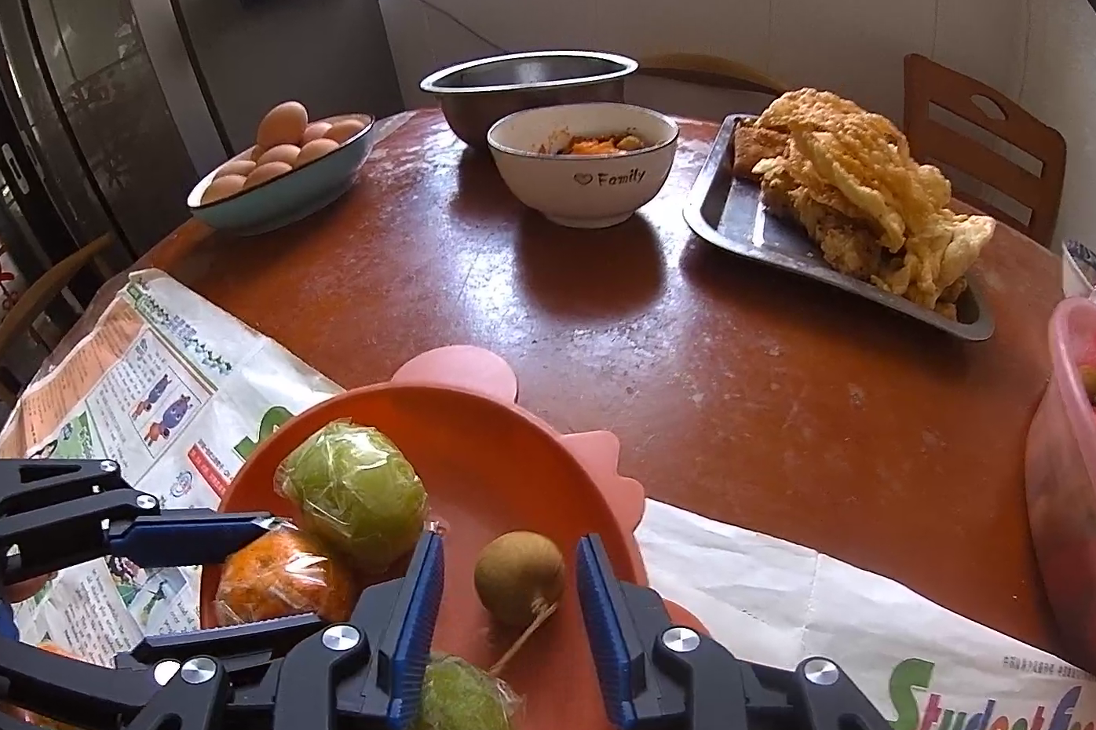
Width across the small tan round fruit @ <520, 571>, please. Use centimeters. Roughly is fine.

approximately 3 centimeters

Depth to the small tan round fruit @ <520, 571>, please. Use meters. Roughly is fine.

approximately 0.13 meters

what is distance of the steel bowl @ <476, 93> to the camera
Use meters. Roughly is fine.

approximately 0.29 meters

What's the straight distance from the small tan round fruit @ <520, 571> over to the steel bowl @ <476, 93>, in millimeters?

approximately 328 millimeters

